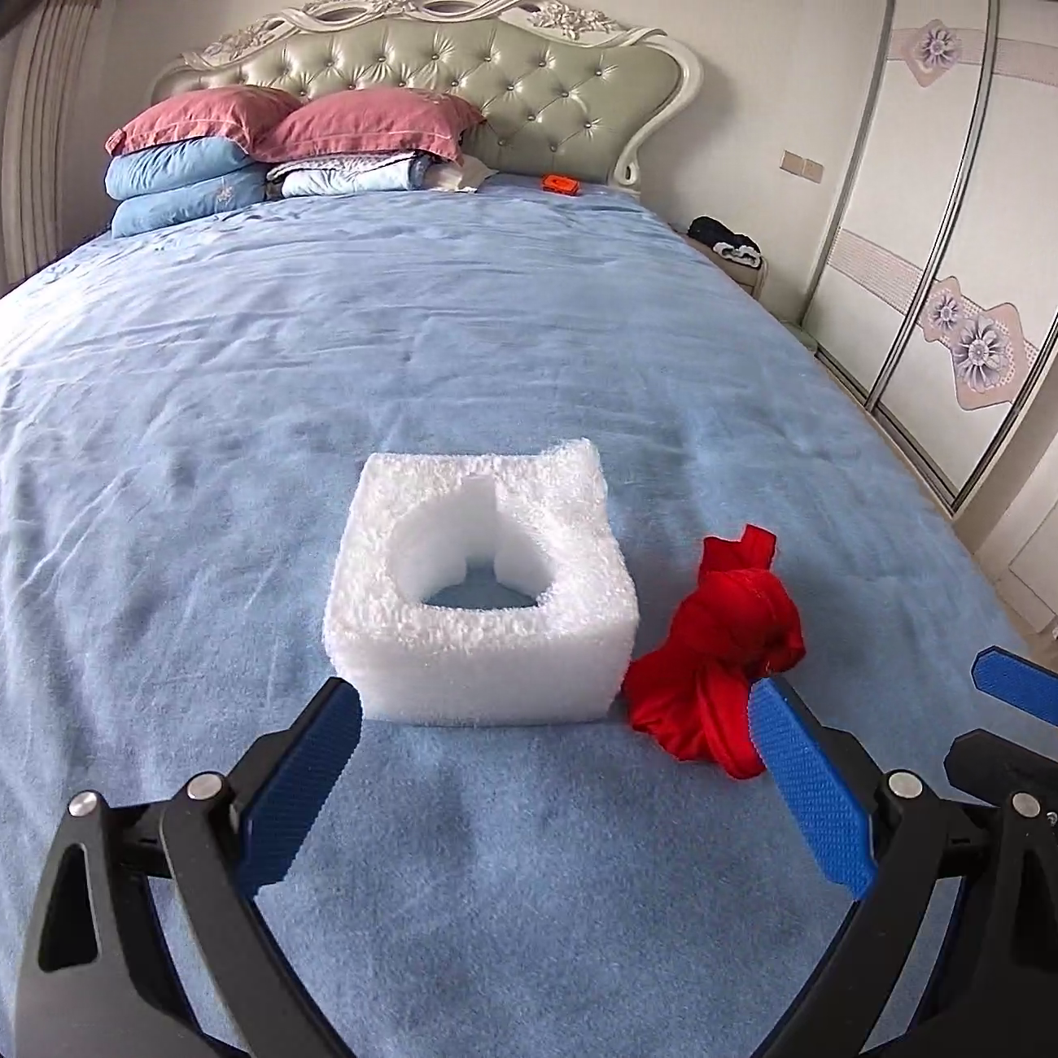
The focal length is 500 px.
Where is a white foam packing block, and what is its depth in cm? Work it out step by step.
Location: (423, 516)
Opposite edges: (328, 598), (630, 577)
Size in the image = √((630 - 328)² + (598 - 577)²) = 303 px
Real size ≈ 8.4 cm
Depth = focal length · real size / size in the image = 500 · 8.4 / 303 = 13.9 cm
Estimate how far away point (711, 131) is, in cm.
134.9
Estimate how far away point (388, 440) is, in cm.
26.1
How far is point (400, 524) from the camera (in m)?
0.148
